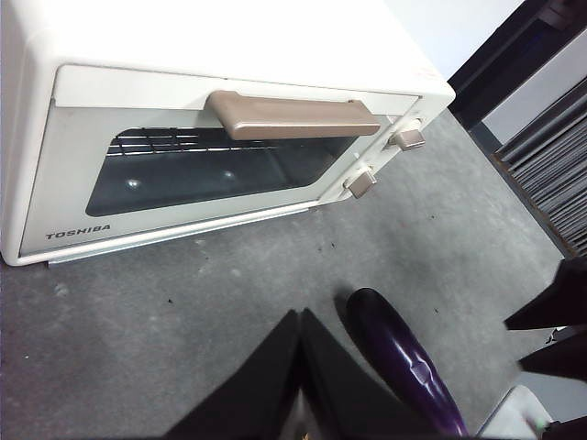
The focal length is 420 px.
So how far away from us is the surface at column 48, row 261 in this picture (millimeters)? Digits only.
296

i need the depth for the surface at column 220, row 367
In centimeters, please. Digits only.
34.1

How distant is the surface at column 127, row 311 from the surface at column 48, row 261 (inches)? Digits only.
2.7

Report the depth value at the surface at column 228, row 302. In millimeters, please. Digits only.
379

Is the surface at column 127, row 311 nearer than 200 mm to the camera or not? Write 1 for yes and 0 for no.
0

